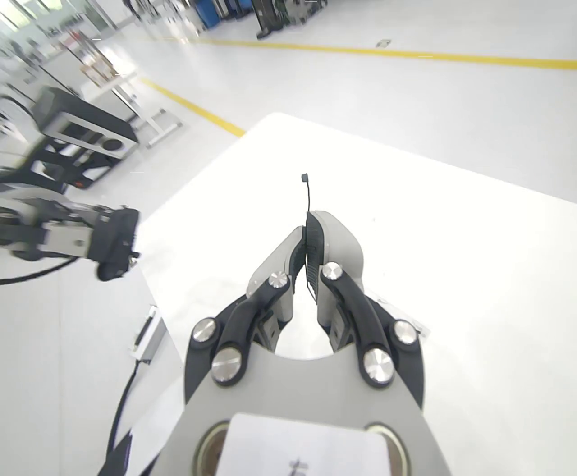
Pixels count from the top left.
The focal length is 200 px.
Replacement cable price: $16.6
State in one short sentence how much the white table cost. I can't tell the table's cost from the photo.
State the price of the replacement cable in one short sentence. The replacement cable costs $16.6.
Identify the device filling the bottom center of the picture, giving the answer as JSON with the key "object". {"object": "robotic gripper"}
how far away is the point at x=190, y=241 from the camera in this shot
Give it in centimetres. 49.1 centimeters
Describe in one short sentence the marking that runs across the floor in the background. The floor is marked with yellow lines.
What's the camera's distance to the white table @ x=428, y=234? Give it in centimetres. 33.9 centimeters
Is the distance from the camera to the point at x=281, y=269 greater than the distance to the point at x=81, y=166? no
